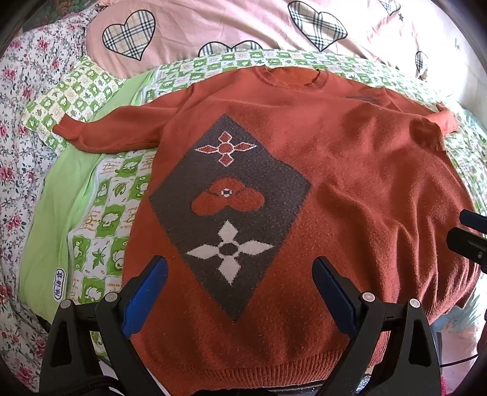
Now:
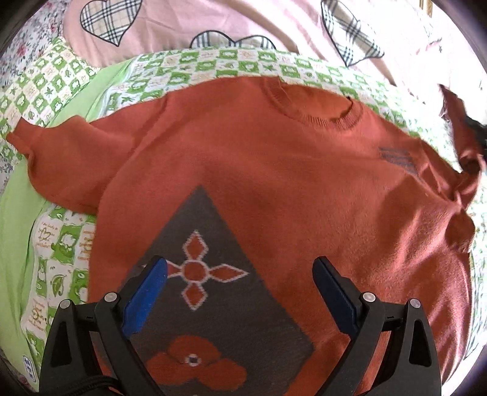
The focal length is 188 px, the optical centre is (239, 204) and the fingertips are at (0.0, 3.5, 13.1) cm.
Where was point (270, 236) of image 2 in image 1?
[270, 132]
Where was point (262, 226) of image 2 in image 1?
[263, 127]
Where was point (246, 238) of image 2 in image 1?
[255, 132]
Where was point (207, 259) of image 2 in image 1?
[232, 142]
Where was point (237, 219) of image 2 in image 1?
[248, 124]
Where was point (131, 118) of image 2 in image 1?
[170, 100]
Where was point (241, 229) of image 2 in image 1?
[251, 128]
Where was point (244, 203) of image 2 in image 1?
[252, 118]
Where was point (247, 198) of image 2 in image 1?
[253, 116]
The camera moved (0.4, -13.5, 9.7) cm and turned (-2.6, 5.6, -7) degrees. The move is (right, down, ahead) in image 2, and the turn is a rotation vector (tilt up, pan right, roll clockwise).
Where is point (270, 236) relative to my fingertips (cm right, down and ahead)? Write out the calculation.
In image 1: (270, 132)
Lens distortion: too large to triangulate
Depth ≈ 13.8 cm
Right of the camera = (x − centre x) × depth / focal length = (270 − 239) × 13.8 / 188 = 2.3 cm
Down from the camera = (y − centre y) × depth / focal length = (236 − 204) × 13.8 / 188 = 2.3 cm
From the fingertips = (right, down, depth) − fingertips = (2.3, 2.3, 13.8) − (0.0, 3.5, 13.1) = (2.3, -1.2, 0.7) cm
Between the fingers? maybe
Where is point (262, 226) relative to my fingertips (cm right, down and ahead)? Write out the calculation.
In image 1: (263, 127)
Lens distortion: too large to triangulate
Depth ≈ 14.1 cm
Right of the camera = (x − centre x) × depth / focal length = (262 − 239) × 14.1 / 188 = 1.7 cm
Down from the camera = (y − centre y) × depth / focal length = (226 − 204) × 14.1 / 188 = 1.6 cm
From the fingertips = (right, down, depth) − fingertips = (1.7, 1.6, 14.1) − (0.0, 3.5, 13.1) = (1.7, -1.9, 1.0) cm
Between the fingers? maybe
